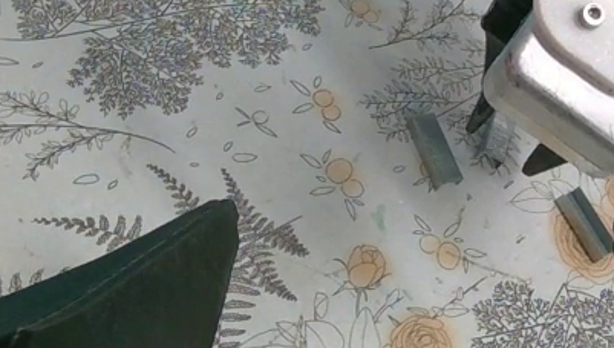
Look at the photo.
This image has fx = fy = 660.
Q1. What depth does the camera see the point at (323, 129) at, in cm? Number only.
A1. 30

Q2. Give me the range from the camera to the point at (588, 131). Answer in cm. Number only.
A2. 14

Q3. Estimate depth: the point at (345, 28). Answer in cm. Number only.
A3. 33

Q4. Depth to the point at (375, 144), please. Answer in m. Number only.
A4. 0.30

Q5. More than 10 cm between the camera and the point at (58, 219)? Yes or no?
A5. yes

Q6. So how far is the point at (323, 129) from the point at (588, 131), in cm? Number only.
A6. 17

